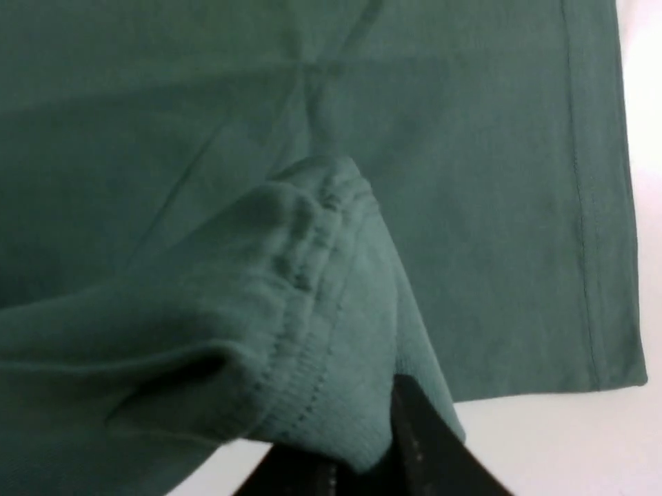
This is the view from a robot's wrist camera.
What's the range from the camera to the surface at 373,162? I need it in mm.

Roughly 285 mm.

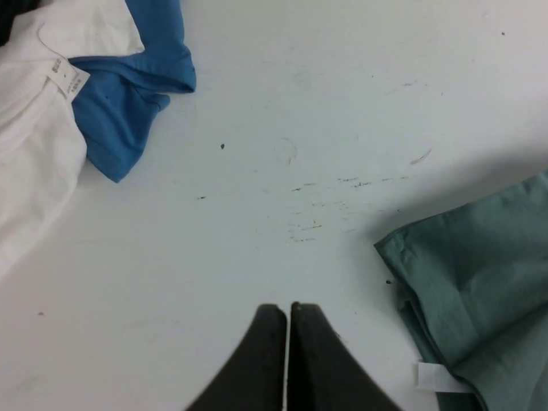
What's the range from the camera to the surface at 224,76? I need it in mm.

Roughly 441 mm.

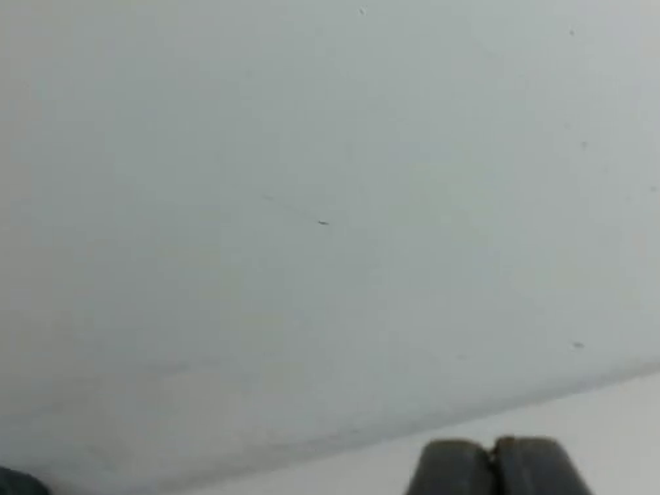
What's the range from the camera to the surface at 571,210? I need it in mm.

Roughly 813 mm.

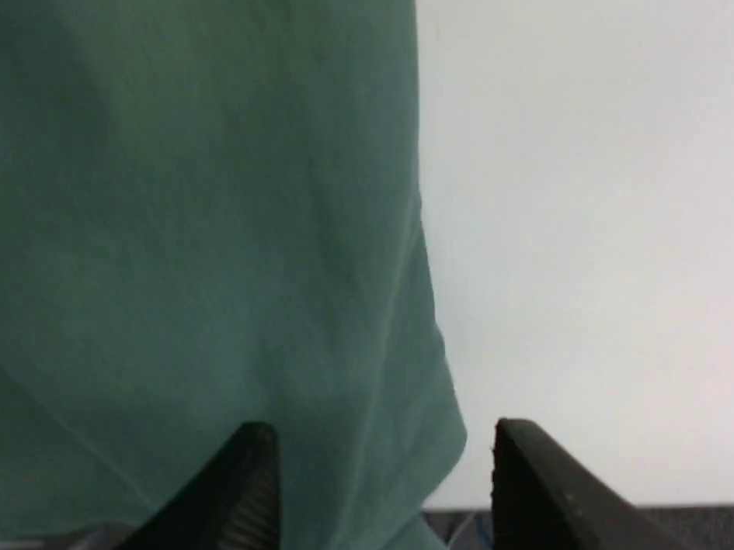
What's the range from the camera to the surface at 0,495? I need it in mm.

Roughly 183 mm.

